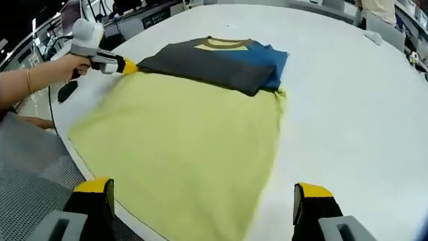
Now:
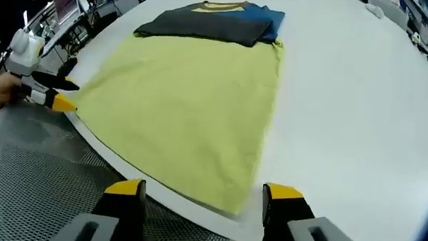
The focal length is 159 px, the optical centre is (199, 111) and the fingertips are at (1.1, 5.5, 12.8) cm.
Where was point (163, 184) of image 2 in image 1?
[157, 233]
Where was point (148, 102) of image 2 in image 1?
[144, 149]
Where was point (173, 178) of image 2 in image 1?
[167, 228]
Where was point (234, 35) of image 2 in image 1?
[237, 82]
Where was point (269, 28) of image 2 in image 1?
[272, 74]
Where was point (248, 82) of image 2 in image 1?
[247, 138]
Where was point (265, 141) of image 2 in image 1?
[261, 201]
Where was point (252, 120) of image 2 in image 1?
[249, 180]
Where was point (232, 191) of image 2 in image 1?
out of view
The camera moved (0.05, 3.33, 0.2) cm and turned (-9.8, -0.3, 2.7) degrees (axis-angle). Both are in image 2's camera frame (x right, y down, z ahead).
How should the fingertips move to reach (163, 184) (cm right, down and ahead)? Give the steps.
Match in image 1: (157, 233)
Lens distortion: too large to triangulate
Depth by eye ≈ 14.0 cm
Right of the camera ≈ -3.6 cm
Down from the camera ≈ 7.1 cm
From the fingertips = (right, down, depth) - fingertips = (-3.6, 7.1, 14.0) - (1.1, 5.5, 12.8) = (-4.7, 1.6, 1.2) cm
Between the fingers? maybe
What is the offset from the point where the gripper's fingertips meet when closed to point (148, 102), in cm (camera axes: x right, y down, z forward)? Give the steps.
Match in image 1: (144, 149)
Lens distortion: too large to triangulate
Depth by eye ≈ 20.4 cm
Right of the camera ≈ -6.9 cm
Down from the camera ≈ -1.2 cm
From the fingertips = (right, down, depth) - fingertips = (-6.9, -1.2, 20.4) - (1.1, 5.5, 12.8) = (-8.0, -6.7, 7.6) cm
Between the fingers? no
